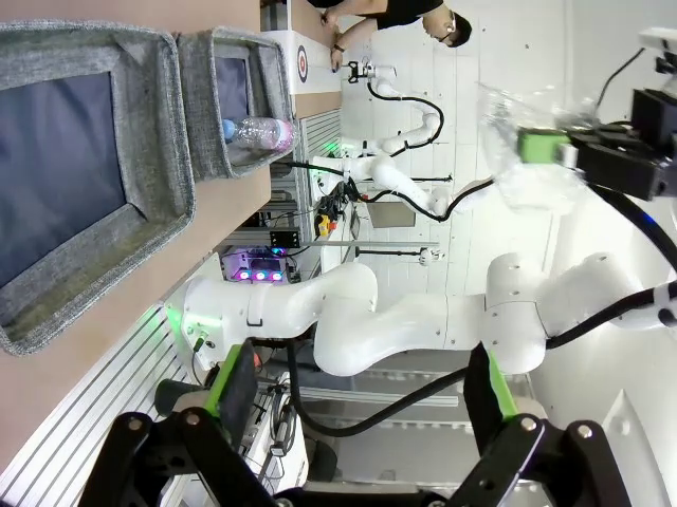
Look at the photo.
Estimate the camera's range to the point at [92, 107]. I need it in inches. about 14.1 in
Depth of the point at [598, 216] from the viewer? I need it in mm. about 2221 mm
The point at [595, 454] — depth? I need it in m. about 0.076 m
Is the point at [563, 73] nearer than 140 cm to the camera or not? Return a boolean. false
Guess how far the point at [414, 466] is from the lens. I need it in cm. about 259.9 cm
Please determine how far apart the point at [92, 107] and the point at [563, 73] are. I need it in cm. about 336.3 cm
